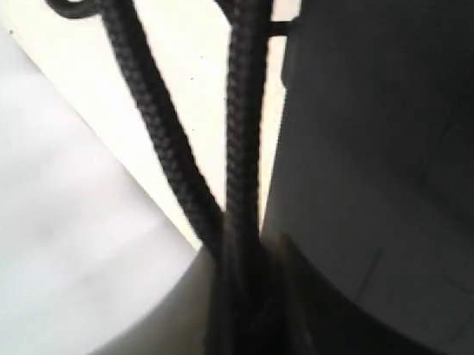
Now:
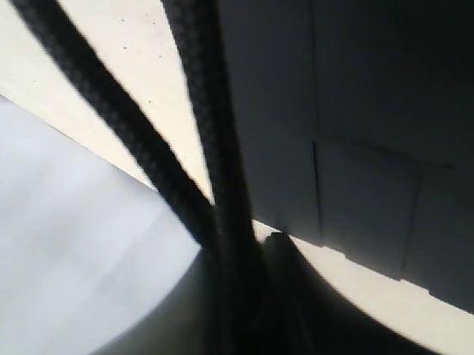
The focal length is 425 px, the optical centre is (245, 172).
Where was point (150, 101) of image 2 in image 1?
[193, 126]
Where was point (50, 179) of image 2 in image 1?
[59, 160]
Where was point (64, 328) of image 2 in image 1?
[30, 312]
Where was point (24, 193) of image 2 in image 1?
[30, 166]
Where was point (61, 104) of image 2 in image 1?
[96, 95]
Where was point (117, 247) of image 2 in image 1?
[104, 246]
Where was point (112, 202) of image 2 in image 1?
[112, 200]
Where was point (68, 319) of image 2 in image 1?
[37, 304]
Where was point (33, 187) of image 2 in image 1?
[40, 163]
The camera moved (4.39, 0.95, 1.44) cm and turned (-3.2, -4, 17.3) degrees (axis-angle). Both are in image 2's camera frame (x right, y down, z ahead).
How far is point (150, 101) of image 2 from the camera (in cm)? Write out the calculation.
In image 1: (193, 126)
Lens distortion: small
Without the rotation = (193, 126) rotated by (3.2, 4, -17.3) degrees = (207, 116)
Parallax in x = 207 - 150 = 57 px
Pixels from centre = 207 - 245 = -38 px
Depth = (focal length × move right - pixels from centre × move ahead) / parallax = (425 × 4.39 - (-38) × 1.44) / 57 = (1865.75 - (-54.72)) / 57 = 1920.47 / 57 = 33.7 cm
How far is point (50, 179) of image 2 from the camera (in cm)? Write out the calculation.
In image 1: (59, 160)
Lens distortion: small
Without the rotation = (59, 160) rotated by (3.2, 4, -17.3) degrees = (94, 187)
Parallax in x = 94 - 50 = 44 px
Pixels from centre = 94 - 245 = -151 px
Depth = (focal length × move right - pixels from centre × move ahead) / parallax = (425 × 4.39 - (-151) × 1.44) / 44 = (1865.75 - (-217.44)) / 44 = 2083.19 / 44 = 47.3 cm
